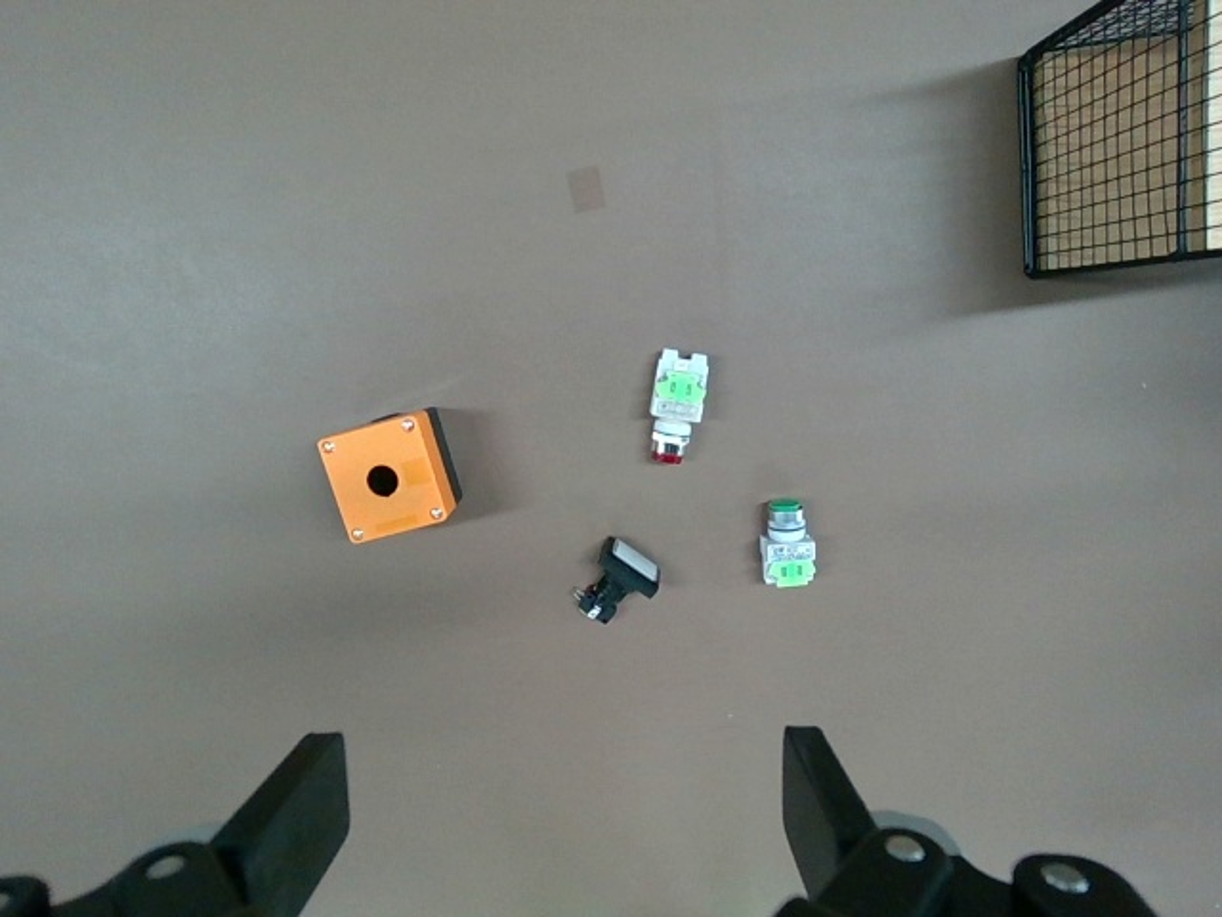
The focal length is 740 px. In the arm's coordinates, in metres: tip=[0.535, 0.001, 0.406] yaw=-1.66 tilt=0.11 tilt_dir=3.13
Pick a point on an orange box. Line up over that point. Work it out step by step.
Orange box: pixel (388, 467)
Spot straight below the gripper: (599, 441)
Error right in the image ≈ -0.146 m
Error up in the image ≈ -0.006 m
Image right, in the arm's axes = (cos(yaw), sin(yaw)) = (cos(-1.66), sin(-1.66)) = (-0.089, -0.996)
Image up, in the arm's axes = (-sin(yaw), cos(yaw)) = (0.996, -0.089)
Move = error right × image right + error up × image up = -0.146 × (-0.089, -0.996) + (-0.006) × (0.996, -0.089) = (0.007, 0.146) m
Target = tip + move = (0.535, 0.001) + (0.007, 0.146) = (0.542, 0.147) m
Length of the move = √(0.007² + 0.146²) = 0.146 m
Lined up already (within 0.02 m)? 0.146 ≥ 0.02, so no
